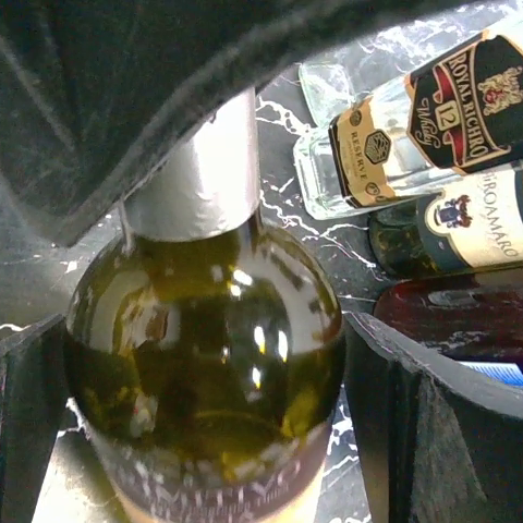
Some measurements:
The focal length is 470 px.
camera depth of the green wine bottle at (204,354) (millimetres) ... 97
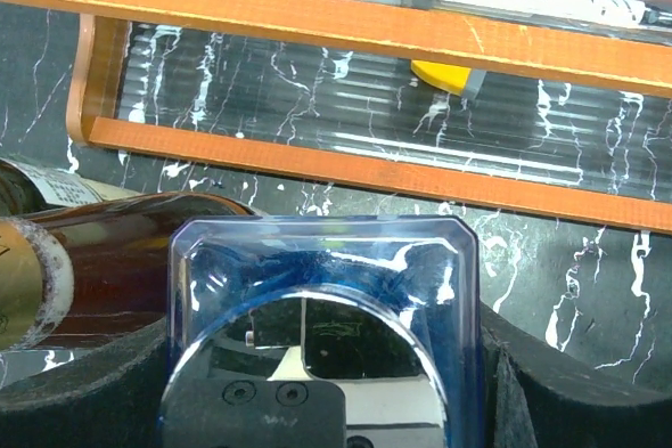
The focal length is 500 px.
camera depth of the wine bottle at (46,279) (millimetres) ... 106
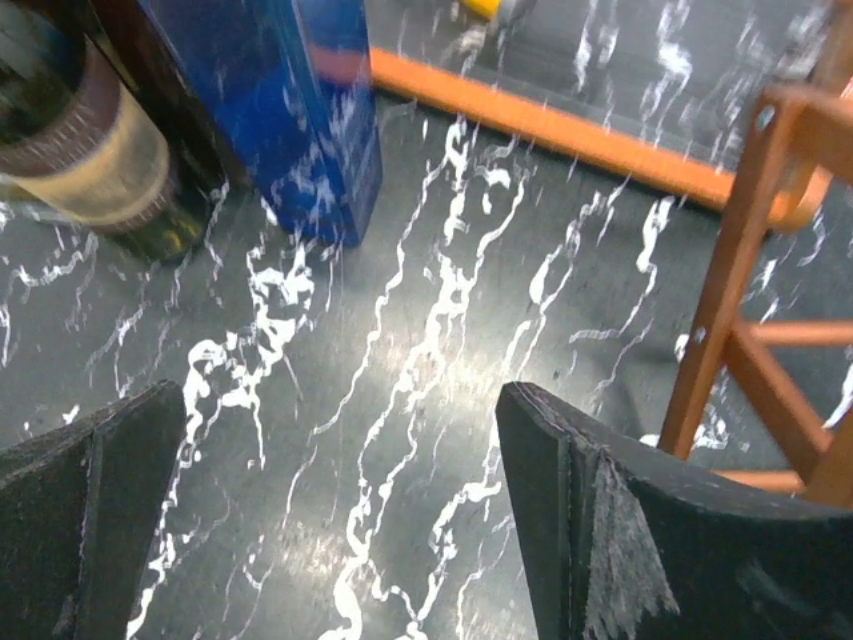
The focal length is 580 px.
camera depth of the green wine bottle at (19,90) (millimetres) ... 217
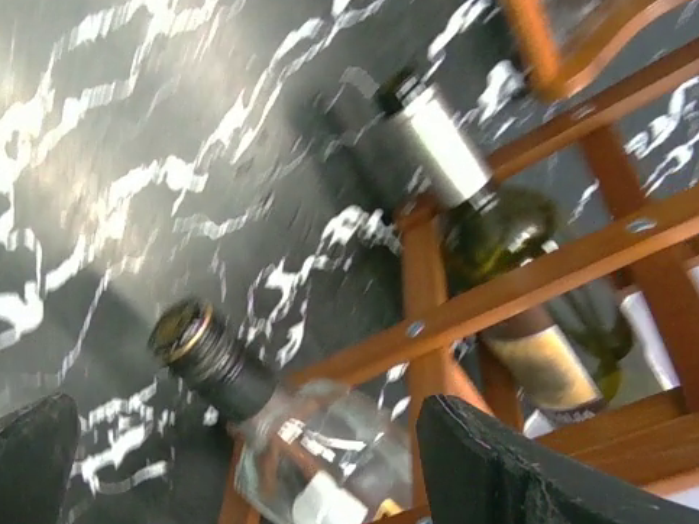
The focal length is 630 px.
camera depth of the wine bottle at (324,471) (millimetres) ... 258
